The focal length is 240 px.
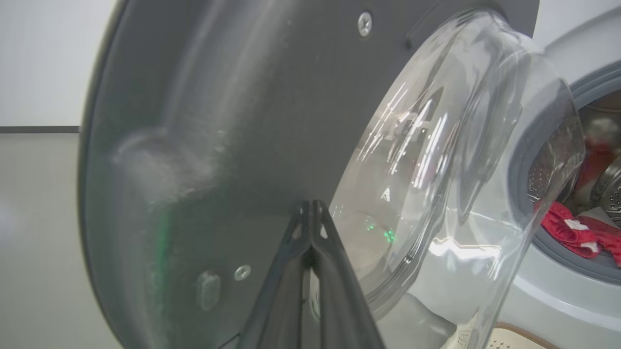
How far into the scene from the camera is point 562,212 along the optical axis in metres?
0.38

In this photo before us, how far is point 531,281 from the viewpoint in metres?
0.39

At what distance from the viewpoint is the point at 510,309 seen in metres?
0.41

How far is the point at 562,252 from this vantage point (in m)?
0.35

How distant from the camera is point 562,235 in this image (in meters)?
0.36

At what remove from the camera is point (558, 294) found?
0.37 m

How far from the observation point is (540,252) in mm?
371
